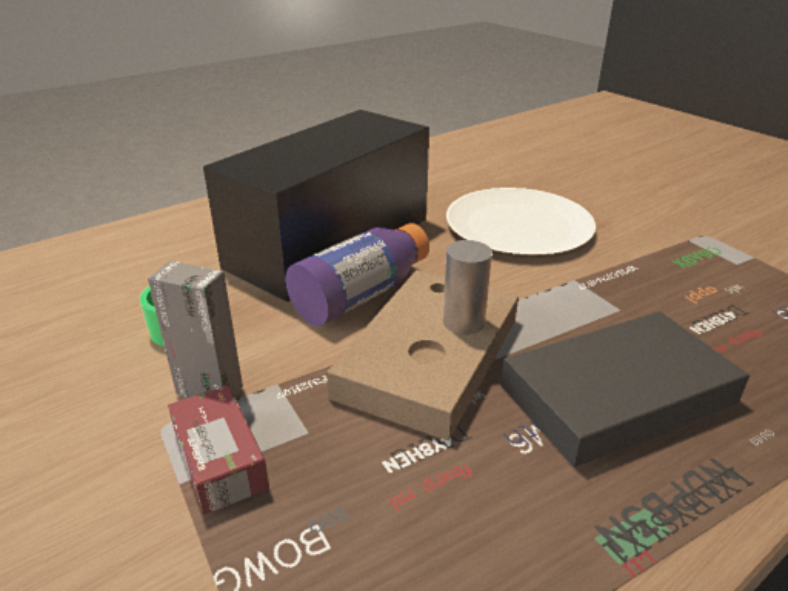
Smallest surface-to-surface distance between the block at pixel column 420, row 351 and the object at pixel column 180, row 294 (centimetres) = 5.4
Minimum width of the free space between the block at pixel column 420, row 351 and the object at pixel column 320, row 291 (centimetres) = 0.7
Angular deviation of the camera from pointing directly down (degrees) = 57
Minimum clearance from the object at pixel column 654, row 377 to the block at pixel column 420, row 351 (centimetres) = 1.2
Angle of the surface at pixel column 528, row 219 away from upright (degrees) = 90
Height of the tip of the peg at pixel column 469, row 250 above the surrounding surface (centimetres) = 5.3
